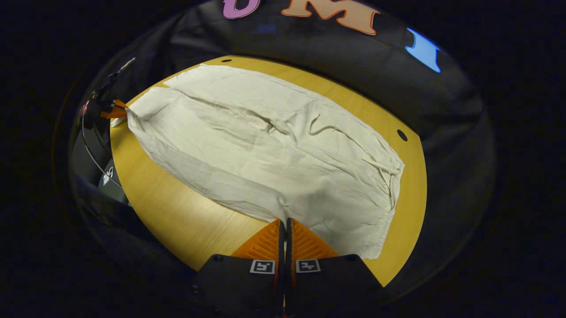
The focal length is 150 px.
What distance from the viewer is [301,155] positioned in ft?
0.78

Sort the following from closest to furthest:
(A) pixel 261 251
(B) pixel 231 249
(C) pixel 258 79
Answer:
(A) pixel 261 251
(B) pixel 231 249
(C) pixel 258 79

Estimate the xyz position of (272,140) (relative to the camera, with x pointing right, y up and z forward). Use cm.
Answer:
(-2.0, 4.4, 24.8)

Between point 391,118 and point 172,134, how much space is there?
0.71m

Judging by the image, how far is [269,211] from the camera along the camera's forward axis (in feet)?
0.59

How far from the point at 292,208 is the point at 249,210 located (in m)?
0.06

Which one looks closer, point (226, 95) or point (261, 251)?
point (261, 251)

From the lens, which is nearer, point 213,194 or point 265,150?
point 213,194

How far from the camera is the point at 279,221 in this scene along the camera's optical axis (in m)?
0.14

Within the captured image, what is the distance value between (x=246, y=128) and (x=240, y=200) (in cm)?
15.1

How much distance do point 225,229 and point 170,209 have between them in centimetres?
10.1

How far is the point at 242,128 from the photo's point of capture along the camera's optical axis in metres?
0.25

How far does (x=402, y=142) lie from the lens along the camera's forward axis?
0.36 meters

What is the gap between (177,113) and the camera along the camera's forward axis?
0.822 feet

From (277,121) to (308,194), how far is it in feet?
0.55

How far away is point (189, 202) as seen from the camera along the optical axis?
173 mm

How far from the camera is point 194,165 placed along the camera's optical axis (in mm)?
201

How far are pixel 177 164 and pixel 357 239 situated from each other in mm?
329

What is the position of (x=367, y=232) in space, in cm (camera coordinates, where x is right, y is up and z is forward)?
(14.0, -13.3, 17.7)

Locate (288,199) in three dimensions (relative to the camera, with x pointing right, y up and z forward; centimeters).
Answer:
(0.6, -5.9, 19.5)

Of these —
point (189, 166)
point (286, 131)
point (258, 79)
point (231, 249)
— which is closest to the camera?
point (231, 249)

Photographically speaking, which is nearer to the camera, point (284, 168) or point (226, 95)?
point (284, 168)

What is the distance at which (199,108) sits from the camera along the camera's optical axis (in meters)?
0.27
